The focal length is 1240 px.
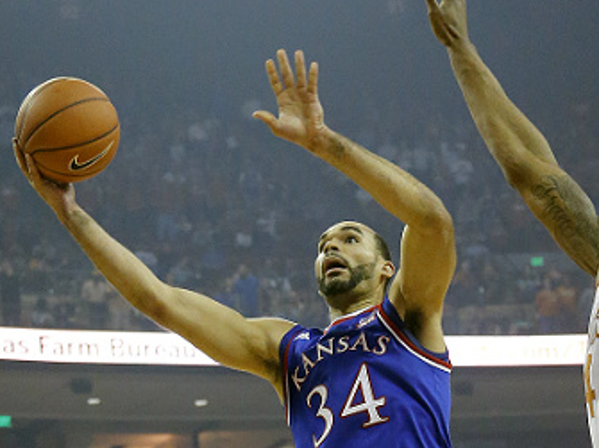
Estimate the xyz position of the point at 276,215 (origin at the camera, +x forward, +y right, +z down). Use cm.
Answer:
(1804, -34, -13)

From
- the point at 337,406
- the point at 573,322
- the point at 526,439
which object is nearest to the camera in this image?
the point at 337,406

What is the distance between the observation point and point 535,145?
147 inches

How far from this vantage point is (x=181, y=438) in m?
18.1

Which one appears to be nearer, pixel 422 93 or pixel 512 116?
pixel 512 116

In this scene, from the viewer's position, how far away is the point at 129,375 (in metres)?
15.7

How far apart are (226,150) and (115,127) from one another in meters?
15.0

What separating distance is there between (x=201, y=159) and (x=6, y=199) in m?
3.30

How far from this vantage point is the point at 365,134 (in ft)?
67.7

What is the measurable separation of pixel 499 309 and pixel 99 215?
5692mm

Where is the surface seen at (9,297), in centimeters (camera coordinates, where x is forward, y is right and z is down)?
(1485, -342, 87)

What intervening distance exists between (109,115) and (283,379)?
118 cm

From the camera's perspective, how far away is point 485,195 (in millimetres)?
18635

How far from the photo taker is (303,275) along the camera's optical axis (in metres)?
16.7

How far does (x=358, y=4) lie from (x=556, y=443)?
28.1 ft

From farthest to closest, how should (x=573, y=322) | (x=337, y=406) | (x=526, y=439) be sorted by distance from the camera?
(x=526, y=439)
(x=573, y=322)
(x=337, y=406)

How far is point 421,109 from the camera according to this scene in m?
21.0

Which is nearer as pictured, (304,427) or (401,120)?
(304,427)

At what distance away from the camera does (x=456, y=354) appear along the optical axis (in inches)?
613

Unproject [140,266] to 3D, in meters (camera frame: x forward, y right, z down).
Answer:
(3.94, -0.50, 0.14)

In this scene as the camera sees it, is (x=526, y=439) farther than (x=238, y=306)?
Yes

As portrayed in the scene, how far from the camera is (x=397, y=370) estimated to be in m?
3.60

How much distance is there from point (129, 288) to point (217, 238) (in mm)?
13528
